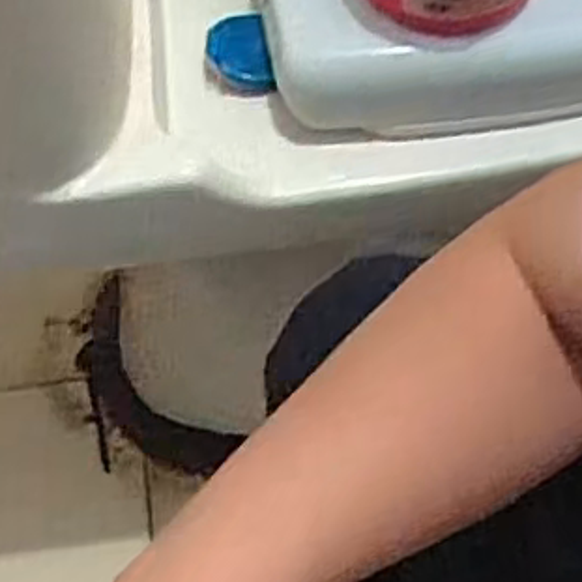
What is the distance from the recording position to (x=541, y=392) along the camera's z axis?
1.250 feet

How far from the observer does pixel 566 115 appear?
0.631m

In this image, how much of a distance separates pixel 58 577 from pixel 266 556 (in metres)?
0.609

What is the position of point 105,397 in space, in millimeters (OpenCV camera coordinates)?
(-171, 98, 1000)

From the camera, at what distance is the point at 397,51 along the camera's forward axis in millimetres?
607

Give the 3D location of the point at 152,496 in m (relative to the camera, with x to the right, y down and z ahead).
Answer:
(-0.120, 0.179, 0.946)

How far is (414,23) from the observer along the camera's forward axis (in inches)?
23.47

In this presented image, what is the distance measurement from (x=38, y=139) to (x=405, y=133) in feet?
0.682

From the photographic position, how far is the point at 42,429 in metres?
0.979

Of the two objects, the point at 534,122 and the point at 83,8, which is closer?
the point at 83,8

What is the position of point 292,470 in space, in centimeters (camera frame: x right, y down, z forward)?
(0.1, 6.0, 36.6)

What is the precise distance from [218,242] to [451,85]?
0.530ft

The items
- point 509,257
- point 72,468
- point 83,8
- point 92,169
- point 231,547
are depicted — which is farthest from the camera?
point 72,468

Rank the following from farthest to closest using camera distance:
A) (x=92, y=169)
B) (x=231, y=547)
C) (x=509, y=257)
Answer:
(x=92, y=169), (x=509, y=257), (x=231, y=547)

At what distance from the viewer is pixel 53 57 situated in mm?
545

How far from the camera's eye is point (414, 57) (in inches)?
23.89

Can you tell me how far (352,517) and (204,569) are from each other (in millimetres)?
52

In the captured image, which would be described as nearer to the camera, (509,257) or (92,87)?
(509,257)

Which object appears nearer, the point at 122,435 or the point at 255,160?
the point at 255,160

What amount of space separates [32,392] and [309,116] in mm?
492

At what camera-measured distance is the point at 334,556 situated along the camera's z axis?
36.2 cm

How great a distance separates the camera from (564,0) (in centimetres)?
59.4

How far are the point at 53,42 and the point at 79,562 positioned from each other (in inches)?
20.57
